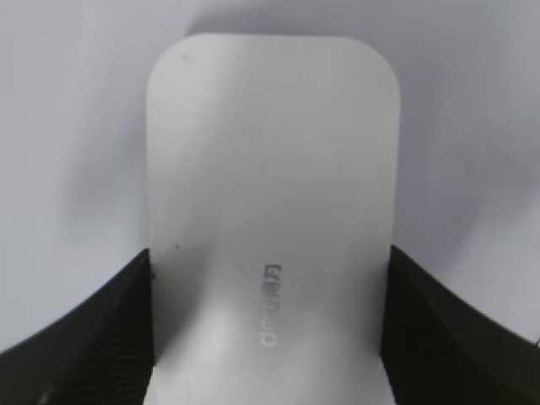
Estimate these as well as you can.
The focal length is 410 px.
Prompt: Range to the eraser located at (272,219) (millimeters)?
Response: Approx. 102 mm.

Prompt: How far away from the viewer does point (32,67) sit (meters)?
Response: Approx. 0.123 m.

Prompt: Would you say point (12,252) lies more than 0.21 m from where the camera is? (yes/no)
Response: No.

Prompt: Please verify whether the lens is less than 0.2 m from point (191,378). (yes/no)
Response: Yes.

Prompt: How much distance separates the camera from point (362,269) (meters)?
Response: Approx. 0.104 m.

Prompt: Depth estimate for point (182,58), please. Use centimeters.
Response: Approx. 9.6 cm.

